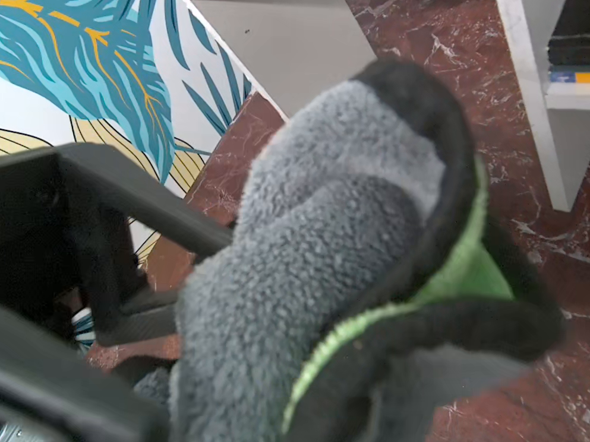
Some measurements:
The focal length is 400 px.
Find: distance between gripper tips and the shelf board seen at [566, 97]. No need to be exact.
23 centimeters, roughly.
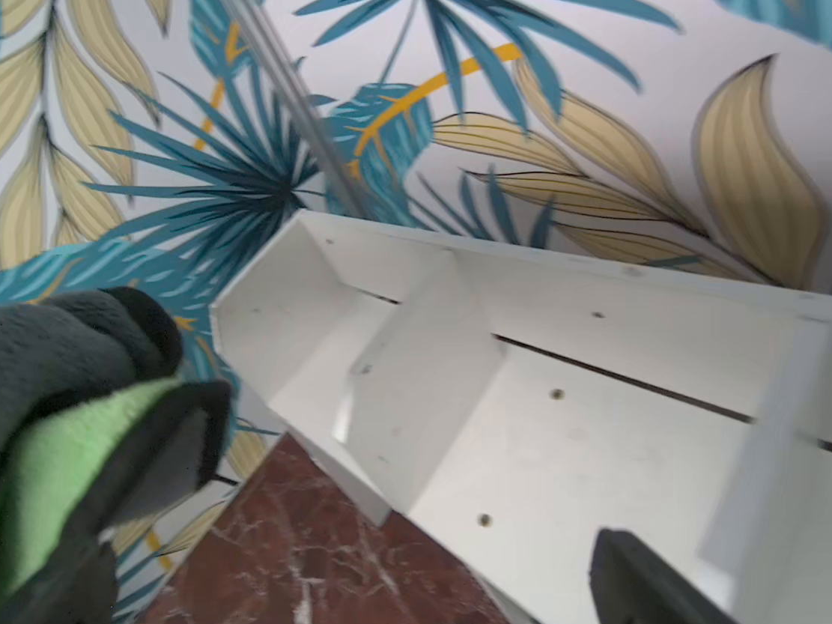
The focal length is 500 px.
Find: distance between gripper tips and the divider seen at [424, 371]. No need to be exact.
25 centimeters, roughly.
